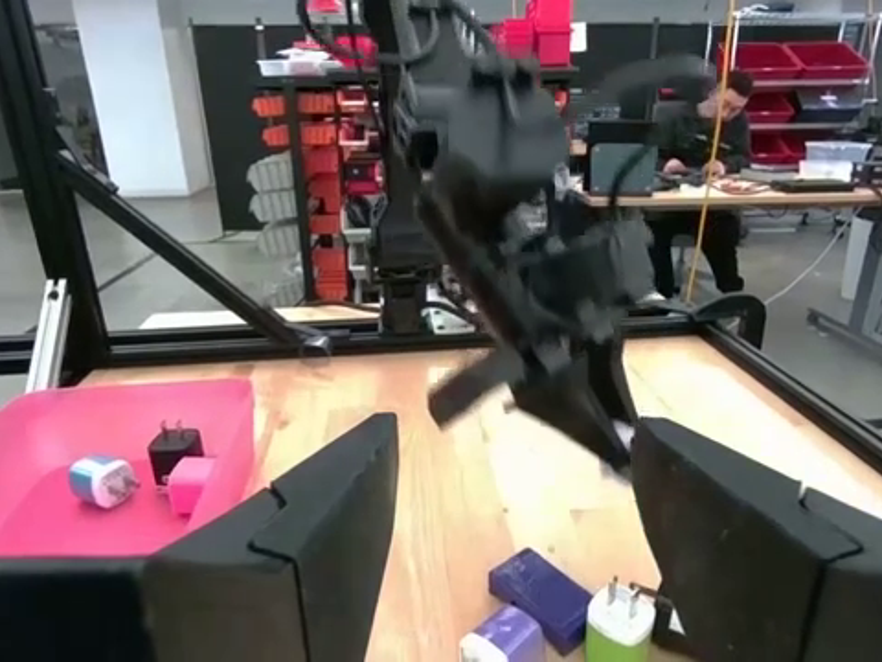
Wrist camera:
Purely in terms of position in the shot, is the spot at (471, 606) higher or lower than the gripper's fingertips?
Lower.

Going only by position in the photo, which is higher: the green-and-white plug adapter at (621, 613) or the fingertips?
The fingertips.

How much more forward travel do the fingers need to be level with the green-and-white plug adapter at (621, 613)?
Approximately 13.4 centimetres.

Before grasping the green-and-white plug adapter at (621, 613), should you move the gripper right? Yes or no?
Yes.

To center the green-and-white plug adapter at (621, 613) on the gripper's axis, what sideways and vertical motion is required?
Right by 7.3 centimetres, then down by 18.0 centimetres.

